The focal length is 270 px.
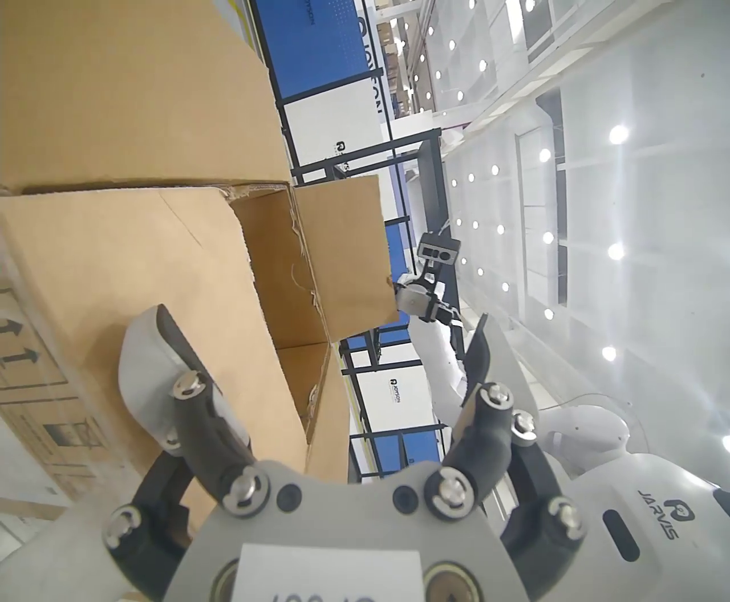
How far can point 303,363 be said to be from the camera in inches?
14.51

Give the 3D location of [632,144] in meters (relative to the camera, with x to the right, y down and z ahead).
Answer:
(3.968, -2.265, 3.446)

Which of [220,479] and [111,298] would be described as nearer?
[220,479]

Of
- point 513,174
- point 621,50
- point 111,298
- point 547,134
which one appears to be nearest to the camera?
point 111,298

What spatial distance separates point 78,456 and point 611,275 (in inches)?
230.96

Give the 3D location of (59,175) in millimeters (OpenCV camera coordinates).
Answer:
(-90, -41, 77)

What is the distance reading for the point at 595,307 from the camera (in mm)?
4419

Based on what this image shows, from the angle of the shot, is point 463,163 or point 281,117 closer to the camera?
point 281,117

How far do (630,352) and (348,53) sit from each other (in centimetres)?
554.4

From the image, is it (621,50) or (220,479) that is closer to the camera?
(220,479)

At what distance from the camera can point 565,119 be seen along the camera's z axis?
4.230 m

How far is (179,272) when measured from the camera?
0.404 ft

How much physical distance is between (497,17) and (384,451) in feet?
22.294

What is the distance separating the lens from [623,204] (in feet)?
12.243

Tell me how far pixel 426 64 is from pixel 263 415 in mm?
6736

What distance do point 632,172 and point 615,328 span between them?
234.7 cm

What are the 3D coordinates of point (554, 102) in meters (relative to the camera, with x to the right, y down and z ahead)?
(3.467, -3.436, 4.298)

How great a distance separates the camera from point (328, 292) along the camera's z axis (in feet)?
1.374

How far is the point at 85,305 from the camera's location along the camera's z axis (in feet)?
0.260

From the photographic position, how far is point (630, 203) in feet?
11.923

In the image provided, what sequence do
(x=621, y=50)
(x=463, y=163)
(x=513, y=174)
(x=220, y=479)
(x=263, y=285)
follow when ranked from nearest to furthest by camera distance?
(x=220, y=479) < (x=263, y=285) < (x=621, y=50) < (x=513, y=174) < (x=463, y=163)

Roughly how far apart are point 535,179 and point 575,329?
285.2 cm

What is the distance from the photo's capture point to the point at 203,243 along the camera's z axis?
0.144 m
